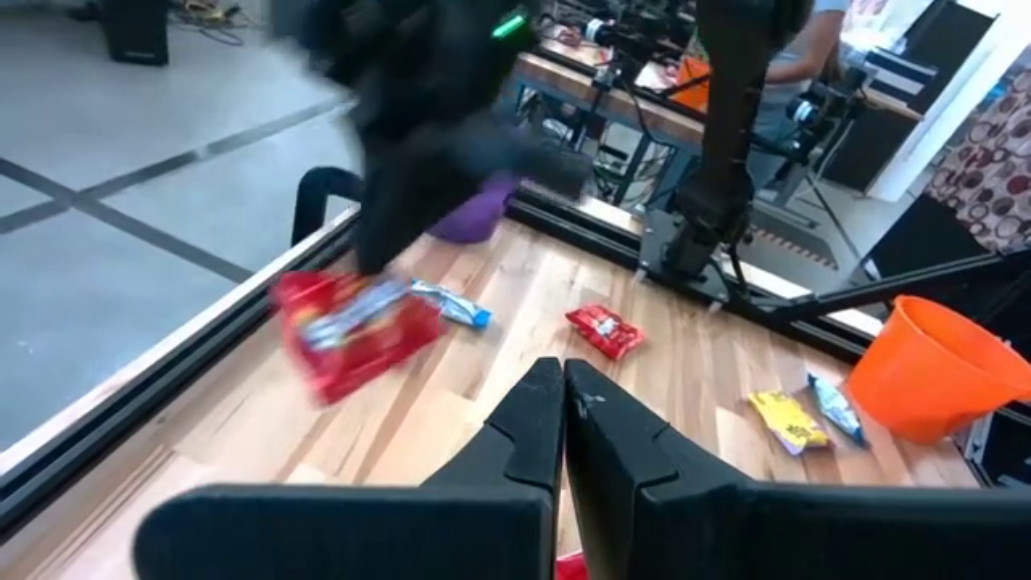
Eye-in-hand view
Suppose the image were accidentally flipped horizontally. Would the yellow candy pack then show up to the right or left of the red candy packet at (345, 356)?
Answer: left
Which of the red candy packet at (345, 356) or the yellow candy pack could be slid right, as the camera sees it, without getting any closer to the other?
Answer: the yellow candy pack
